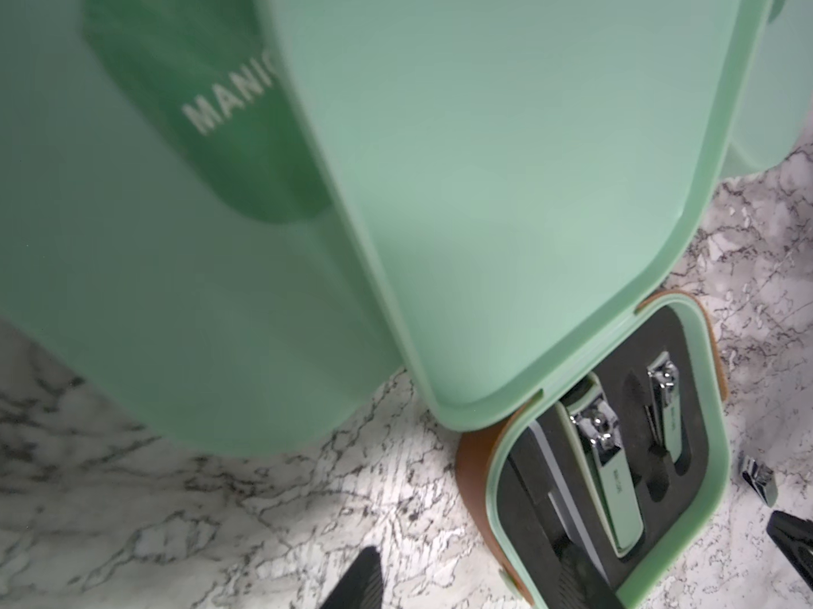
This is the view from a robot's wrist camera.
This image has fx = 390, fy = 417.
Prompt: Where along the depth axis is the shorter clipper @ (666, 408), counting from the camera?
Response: About 148 millimeters.

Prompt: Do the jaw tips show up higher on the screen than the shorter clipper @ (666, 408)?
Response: No.

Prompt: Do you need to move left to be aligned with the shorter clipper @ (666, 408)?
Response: No.

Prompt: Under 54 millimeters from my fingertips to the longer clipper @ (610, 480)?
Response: No.

